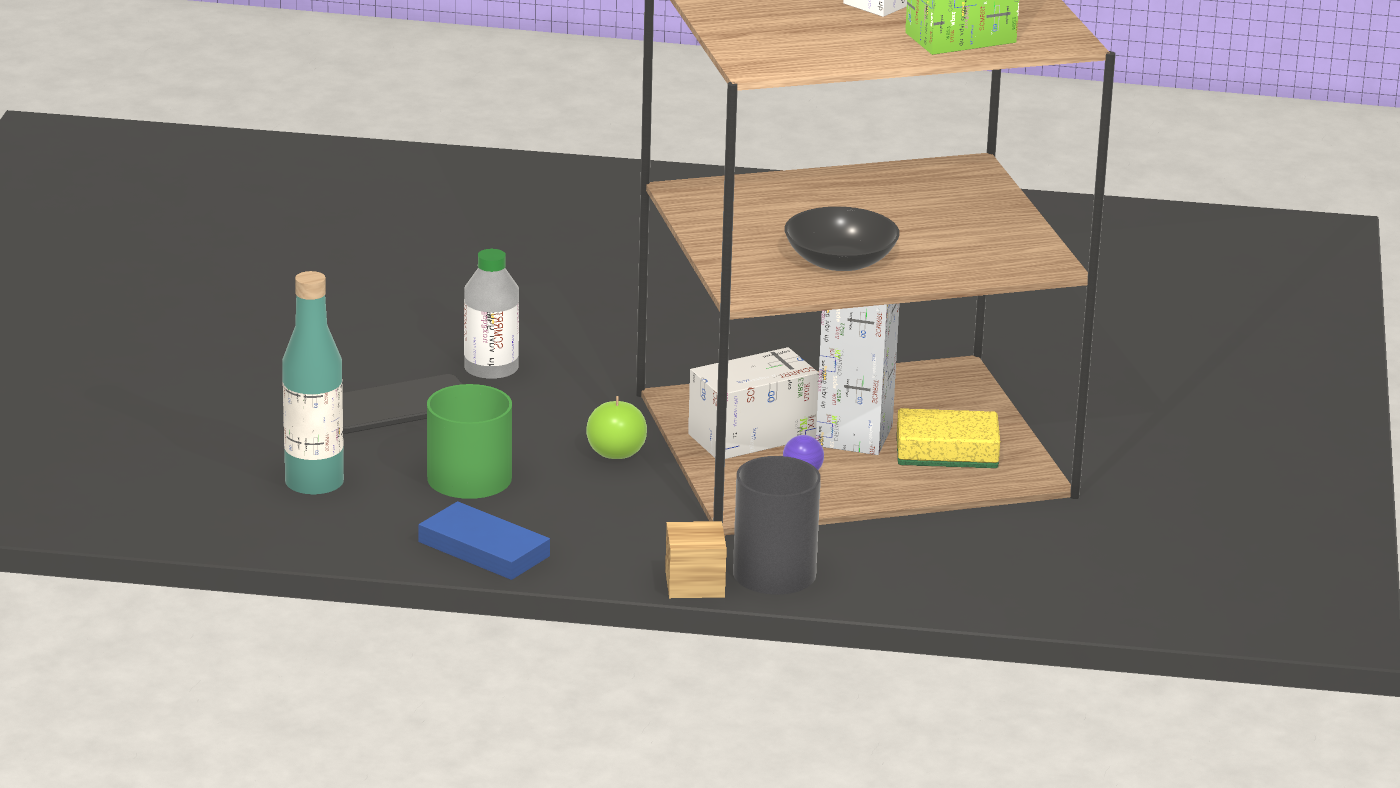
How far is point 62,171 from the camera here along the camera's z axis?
471.9cm

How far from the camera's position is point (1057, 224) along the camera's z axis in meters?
4.662

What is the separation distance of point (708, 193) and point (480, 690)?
1414mm

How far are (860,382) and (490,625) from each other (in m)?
1.521

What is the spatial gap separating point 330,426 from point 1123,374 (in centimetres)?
89.6

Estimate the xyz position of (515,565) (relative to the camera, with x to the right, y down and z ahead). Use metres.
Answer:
(-0.181, 0.169, 3.889)

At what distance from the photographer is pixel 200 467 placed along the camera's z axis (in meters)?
4.079

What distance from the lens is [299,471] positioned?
402.6 centimetres

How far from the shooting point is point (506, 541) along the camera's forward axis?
3.916 metres

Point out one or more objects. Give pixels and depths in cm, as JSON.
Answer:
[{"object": "box", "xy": [857, 377], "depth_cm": 409.0}]

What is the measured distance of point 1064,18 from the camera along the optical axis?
3921mm

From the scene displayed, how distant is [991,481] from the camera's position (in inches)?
160.72

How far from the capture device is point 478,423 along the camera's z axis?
13.114ft

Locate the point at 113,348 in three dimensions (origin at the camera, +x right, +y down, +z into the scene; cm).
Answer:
(-64.0, -5.0, 431.2)

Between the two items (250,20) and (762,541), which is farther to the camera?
(250,20)

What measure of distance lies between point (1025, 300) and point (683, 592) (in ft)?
2.566

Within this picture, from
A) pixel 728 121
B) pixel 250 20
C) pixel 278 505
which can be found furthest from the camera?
pixel 250 20

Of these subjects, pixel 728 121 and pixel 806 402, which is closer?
pixel 728 121
